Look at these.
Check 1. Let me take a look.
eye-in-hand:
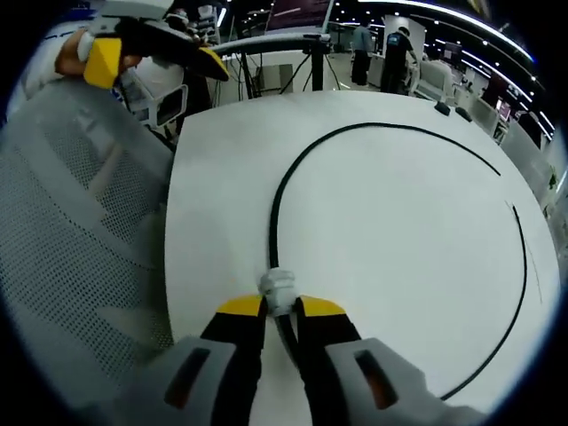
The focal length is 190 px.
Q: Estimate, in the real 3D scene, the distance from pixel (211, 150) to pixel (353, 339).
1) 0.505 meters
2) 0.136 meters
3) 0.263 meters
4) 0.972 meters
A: 3
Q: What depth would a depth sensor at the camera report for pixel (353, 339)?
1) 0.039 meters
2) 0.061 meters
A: 2
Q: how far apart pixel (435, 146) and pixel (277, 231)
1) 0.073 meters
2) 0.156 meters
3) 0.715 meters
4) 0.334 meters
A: 4
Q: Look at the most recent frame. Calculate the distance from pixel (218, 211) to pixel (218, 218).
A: 0.008 meters
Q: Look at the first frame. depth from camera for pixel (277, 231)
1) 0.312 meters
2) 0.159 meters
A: 2
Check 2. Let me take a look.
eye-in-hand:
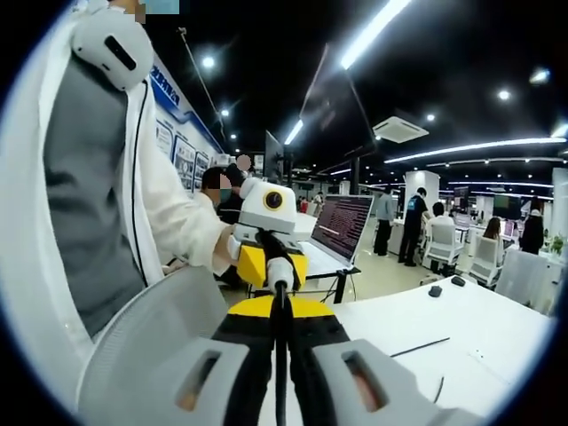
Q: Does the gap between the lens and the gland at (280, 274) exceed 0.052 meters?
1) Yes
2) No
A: 1
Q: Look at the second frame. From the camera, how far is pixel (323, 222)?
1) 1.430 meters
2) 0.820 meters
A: 2
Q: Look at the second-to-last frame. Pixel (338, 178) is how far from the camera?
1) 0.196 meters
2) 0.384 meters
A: 1
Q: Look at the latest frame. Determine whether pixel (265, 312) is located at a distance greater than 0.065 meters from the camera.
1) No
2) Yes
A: 2
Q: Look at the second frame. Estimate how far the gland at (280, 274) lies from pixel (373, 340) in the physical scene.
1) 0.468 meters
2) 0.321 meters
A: 1
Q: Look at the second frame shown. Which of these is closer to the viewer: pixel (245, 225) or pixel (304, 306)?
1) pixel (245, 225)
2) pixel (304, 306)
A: 2
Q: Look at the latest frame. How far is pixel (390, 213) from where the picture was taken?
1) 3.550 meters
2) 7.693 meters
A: 1
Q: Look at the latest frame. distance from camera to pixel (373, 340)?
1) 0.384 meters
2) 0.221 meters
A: 1
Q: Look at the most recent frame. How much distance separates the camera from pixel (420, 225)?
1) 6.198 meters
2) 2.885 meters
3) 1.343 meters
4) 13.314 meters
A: 2
